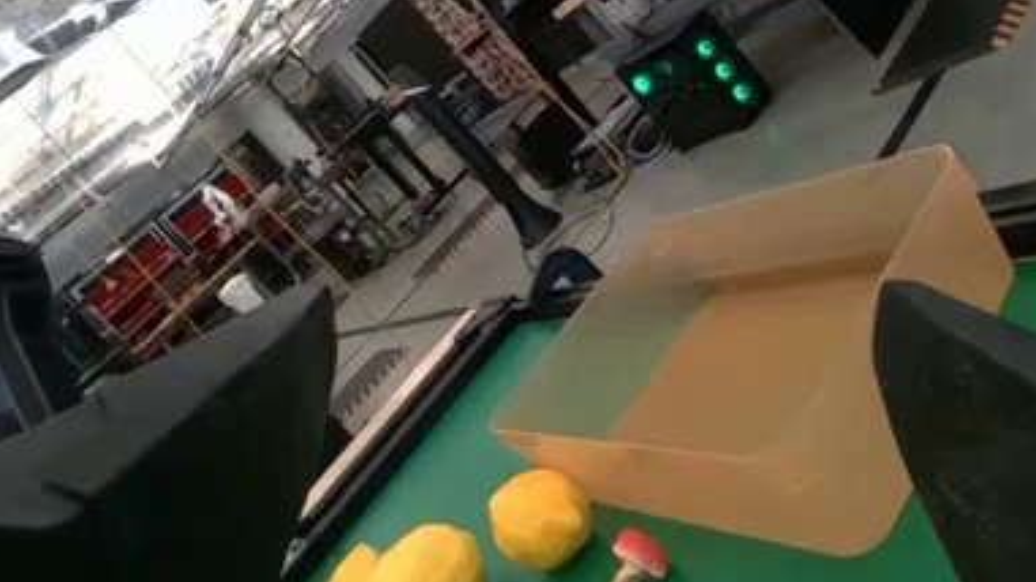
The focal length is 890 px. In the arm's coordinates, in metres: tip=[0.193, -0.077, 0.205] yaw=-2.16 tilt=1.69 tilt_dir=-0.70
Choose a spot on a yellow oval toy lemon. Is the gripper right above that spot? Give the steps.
Yellow oval toy lemon: at (539, 509)
Spot straight below the gripper: below the picture
Gap right in the picture ≈ -0.152 m
Gap up in the picture ≈ 0.332 m
Picture right, in the arm's axes = (cos(yaw), sin(yaw)) = (cos(-2.16), sin(-2.16)) = (-0.556, -0.831)
Picture up, in the arm's axes = (-sin(yaw), cos(yaw)) = (0.831, -0.556)
Move = gap right × picture right + gap up × picture up = -0.152 × (-0.556, -0.831) + 0.332 × (0.831, -0.556) = (0.360, -0.058) m
Goal = tip + move = (0.193, -0.077) + (0.360, -0.058) = (0.553, -0.135) m
Length of the move = √(0.360² + (-0.058)²) = 0.365 m
Lined up (within 0.02 m)? 0.365 ≥ 0.02, so no
